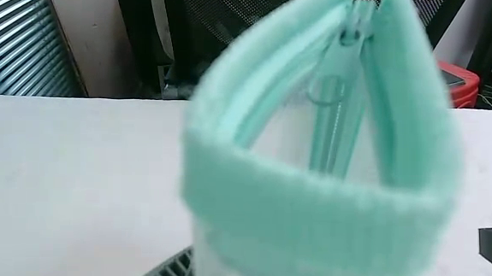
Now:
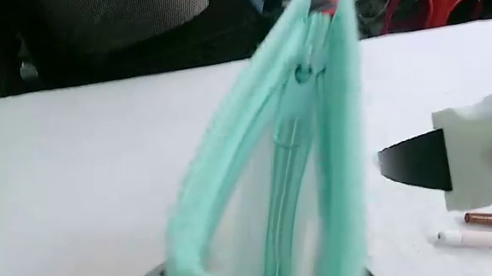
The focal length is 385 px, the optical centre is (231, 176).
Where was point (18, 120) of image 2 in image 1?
[164, 117]
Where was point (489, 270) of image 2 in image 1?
out of view
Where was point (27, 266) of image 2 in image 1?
[150, 240]
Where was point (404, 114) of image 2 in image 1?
out of view
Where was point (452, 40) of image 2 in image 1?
out of view
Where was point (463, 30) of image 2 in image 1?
out of view
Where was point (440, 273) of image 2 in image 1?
out of view
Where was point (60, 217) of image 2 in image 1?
[185, 205]
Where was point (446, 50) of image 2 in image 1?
out of view
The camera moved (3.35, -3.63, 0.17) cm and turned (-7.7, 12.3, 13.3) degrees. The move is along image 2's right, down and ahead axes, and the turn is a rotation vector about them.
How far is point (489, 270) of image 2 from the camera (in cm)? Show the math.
In image 1: out of view, so can't triangulate
Depth ≈ 28.7 cm
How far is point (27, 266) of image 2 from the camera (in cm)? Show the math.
In image 1: (150, 240)
Lens distortion: small
With the camera's turn undone = (150, 240) rotated by (7.7, -12.3, -13.3) degrees = (73, 218)
Parallax in y = 218 - 266 = -48 px
Pixels from centre = 218 - 176 = 42 px
Depth = (focal length · move down - pixels from centre · move ahead) / parallax = (385 · (-3.63) - 42 · 0.17) / (-48) = (-1397.55 - 7.14) / (-48) = -1404.69 / (-48) = 29.3 cm
